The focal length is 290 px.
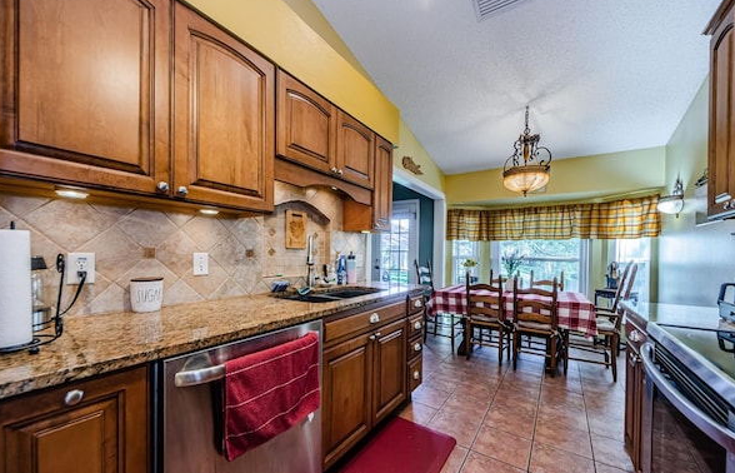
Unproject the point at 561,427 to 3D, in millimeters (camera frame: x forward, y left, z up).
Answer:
(1955, -1347, -1320)

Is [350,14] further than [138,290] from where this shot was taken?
Yes

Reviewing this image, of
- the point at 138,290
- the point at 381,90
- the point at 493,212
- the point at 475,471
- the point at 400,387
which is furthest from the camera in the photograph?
the point at 493,212

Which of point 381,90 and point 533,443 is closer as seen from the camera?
point 533,443

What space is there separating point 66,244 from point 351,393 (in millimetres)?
1421

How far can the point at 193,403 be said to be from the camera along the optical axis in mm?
921

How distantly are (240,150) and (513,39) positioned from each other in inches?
85.9

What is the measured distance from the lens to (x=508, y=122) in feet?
10.4

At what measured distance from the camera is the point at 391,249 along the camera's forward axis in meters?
5.31

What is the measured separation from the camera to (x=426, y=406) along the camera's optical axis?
7.34ft

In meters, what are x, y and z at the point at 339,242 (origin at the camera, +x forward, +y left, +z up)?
(2.43, 0.23, -0.05)

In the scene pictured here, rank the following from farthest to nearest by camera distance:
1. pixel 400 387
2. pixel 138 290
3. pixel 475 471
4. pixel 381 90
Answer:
pixel 381 90 > pixel 400 387 > pixel 475 471 > pixel 138 290

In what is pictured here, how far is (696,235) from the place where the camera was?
232 cm

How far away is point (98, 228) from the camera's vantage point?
48.4 inches

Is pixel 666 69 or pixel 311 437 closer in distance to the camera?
pixel 311 437

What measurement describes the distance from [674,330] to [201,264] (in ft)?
7.15

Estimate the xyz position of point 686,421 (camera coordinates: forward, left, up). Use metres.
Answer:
(0.90, -1.03, -0.60)

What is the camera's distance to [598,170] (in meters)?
3.58

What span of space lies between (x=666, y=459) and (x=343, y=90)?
2480 mm

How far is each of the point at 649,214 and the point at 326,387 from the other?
4348 millimetres

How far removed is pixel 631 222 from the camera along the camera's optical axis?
11.9ft

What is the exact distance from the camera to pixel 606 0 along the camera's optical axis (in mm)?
1819

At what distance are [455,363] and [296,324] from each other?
94.8 inches
